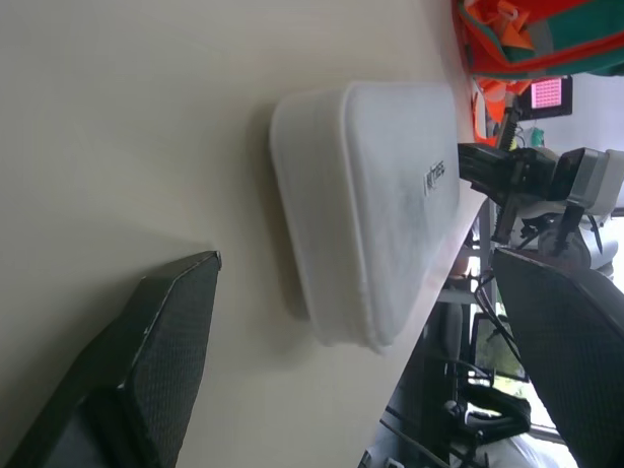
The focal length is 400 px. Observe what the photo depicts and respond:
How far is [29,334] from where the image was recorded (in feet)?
0.22

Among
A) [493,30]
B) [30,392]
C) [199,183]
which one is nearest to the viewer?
[30,392]

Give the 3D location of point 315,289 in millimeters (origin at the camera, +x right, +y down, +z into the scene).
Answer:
(1, 16, 118)

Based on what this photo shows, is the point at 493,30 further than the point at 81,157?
Yes

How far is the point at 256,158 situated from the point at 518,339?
0.256 feet

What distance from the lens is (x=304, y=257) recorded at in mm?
115

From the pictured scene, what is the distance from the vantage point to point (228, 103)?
0.332 ft

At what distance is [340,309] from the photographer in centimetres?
11.6

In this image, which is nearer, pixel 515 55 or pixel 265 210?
pixel 265 210

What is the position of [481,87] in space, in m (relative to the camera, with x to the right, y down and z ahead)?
(0.221, -0.191, 0.520)

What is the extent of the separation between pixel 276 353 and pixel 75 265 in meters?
0.07

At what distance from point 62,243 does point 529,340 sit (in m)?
0.09

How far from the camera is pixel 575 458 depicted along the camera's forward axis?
0.07 m

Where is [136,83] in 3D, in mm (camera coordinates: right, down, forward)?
(-35, -30, 80)

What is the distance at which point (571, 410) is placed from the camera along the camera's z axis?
0.07m

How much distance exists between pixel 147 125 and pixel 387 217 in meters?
0.07

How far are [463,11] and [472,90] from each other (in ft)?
0.40

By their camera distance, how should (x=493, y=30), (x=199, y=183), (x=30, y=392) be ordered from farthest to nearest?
(x=493, y=30) → (x=199, y=183) → (x=30, y=392)

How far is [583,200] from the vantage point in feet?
0.90

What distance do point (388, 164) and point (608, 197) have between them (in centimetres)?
23.0

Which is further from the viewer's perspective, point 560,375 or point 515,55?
point 515,55

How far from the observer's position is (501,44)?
38.6cm

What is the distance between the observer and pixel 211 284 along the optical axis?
92 mm
